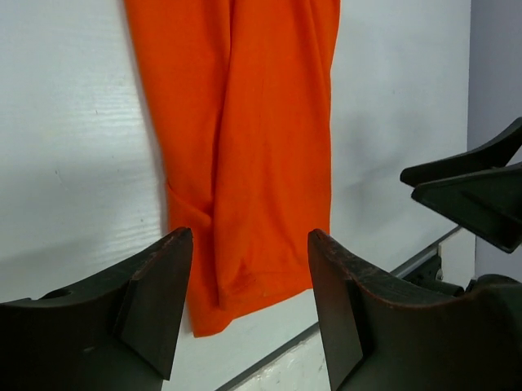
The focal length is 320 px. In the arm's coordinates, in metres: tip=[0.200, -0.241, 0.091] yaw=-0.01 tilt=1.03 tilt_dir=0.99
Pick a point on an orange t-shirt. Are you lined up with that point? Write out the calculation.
Orange t-shirt: pixel (234, 71)
Spot straight below the gripper: (169, 217)
Offset right in the image ≈ 0.047 m
Offset up in the image ≈ 0.102 m
Image right, in the arm's axes = (cos(yaw), sin(yaw)) = (cos(-0.01), sin(-0.01)) = (1.000, -0.010)
Image up, in the arm's axes = (-sin(yaw), cos(yaw)) = (0.010, 1.000)
Move = offset right · image right + offset up · image up = 0.047 · (1.000, -0.010) + 0.102 · (0.010, 1.000) = (0.048, 0.102) m
New position = tip + move = (0.200, -0.241) + (0.048, 0.102) = (0.248, -0.139) m
Distance to move = √(0.048² + 0.102²) = 0.113 m
Lined up (within 0.02 m)? 0.113 ≥ 0.02, so no
